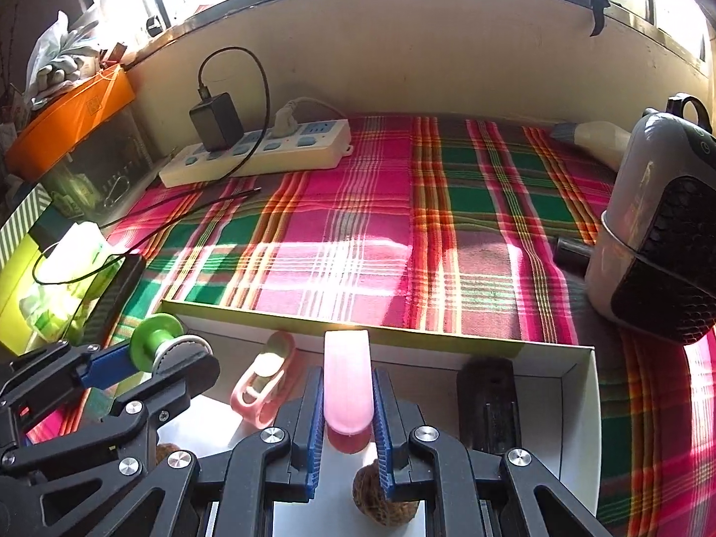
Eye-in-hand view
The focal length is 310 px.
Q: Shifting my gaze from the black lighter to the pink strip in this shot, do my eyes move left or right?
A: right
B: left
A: B
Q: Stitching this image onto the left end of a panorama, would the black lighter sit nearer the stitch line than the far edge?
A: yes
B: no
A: A
